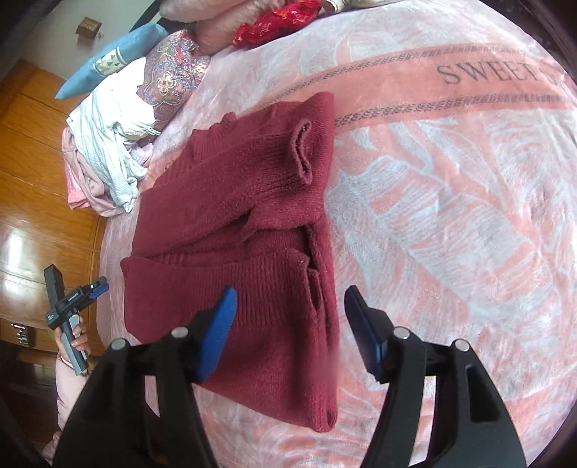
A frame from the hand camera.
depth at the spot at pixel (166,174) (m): 0.42
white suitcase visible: No.
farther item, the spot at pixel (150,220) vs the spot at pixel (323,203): spot at pixel (150,220)
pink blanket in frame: Yes.
